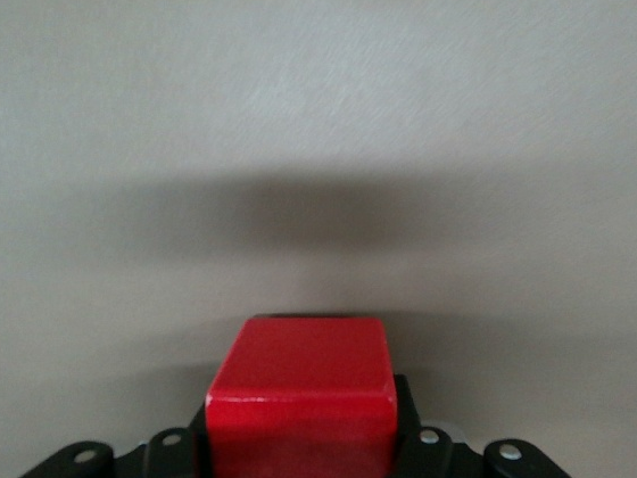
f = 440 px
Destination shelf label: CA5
[request] Can you measure the spot at pixel (22, 136) to the red block at (299, 390), in centimeters? Answer in JSON.
[reply] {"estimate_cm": 12.7}
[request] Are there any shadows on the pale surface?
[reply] Yes, there are soft shadows.
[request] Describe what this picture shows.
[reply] A glossy red block sits between black gripper parts with round metal pins, in front of a plain pale surface with soft shadows on it.
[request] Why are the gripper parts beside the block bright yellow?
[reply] They aren't yellow; they're black.
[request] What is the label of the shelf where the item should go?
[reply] The item should go to the shelf labelled CA5.
